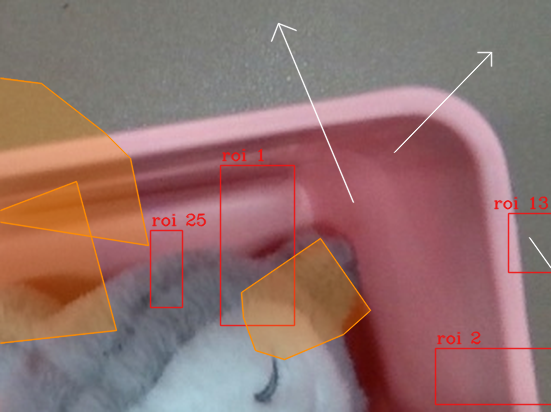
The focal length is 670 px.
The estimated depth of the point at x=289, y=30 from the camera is 0.198 m.
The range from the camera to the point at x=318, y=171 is 0.184 m.
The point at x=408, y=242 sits 0.134 m from the camera.
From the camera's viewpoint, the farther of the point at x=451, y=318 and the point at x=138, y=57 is the point at x=138, y=57.
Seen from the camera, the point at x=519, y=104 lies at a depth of 0.208 m.
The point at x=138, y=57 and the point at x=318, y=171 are 0.062 m apart.
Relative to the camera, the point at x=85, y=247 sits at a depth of 0.190 m.
